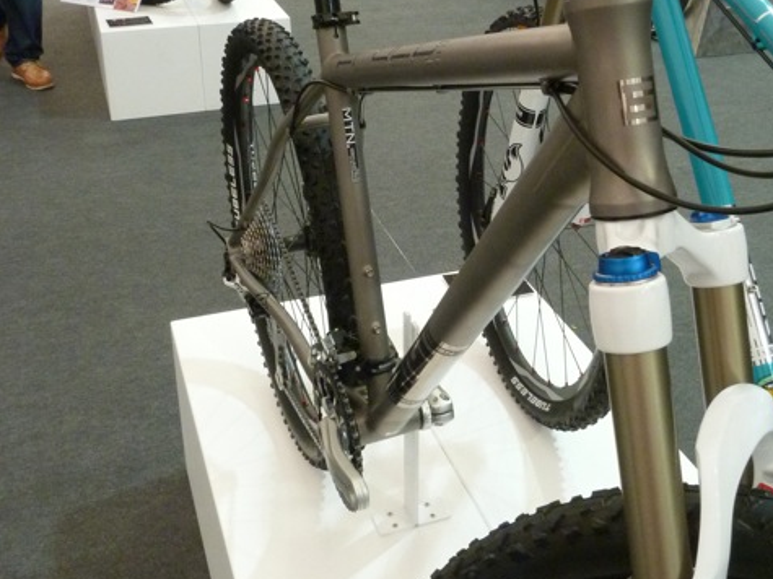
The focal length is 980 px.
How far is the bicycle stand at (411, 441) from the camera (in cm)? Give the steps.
Edges: (411, 316), (380, 534)
Real span ≈ 30.3 cm
Span in the image = √((411 − 380)² + (534 − 316)²) = 220 px
Distance from the camera = focal length × real span / span in the image = 980 × 30.3 / 220 = 135.0 cm
